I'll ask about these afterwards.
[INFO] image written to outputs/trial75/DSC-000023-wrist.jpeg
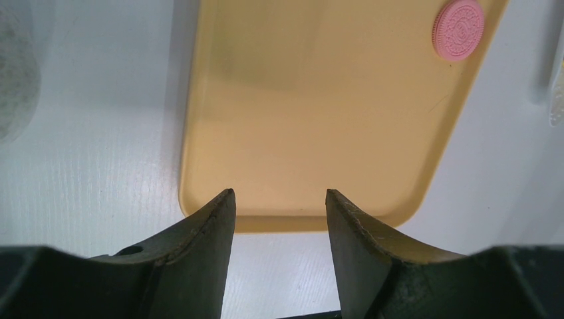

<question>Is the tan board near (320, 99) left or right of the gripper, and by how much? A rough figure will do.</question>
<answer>right: 29 millimetres</answer>
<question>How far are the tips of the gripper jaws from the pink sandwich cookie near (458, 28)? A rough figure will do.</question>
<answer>197 millimetres</answer>
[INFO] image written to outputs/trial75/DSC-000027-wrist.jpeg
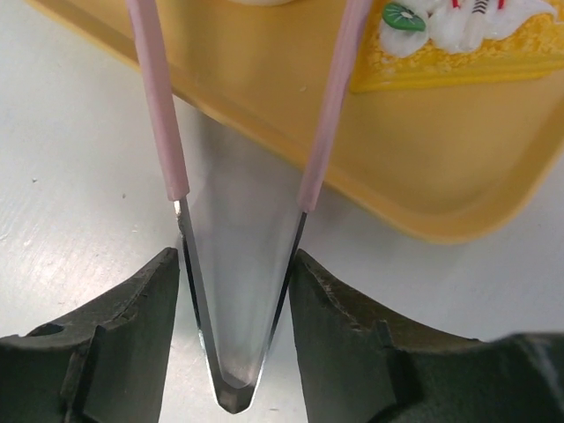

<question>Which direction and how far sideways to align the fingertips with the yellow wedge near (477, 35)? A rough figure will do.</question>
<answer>right: 70 millimetres</answer>
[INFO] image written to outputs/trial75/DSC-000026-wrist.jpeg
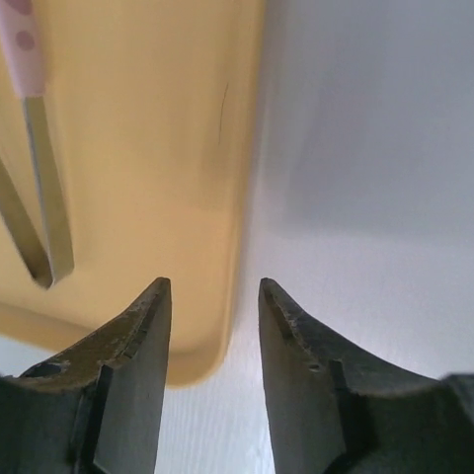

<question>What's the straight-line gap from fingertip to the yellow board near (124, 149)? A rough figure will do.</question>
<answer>67 millimetres</answer>
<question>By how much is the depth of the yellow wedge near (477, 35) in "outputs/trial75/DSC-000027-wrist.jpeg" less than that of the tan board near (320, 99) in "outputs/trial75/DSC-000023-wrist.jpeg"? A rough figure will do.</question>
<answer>103 millimetres</answer>
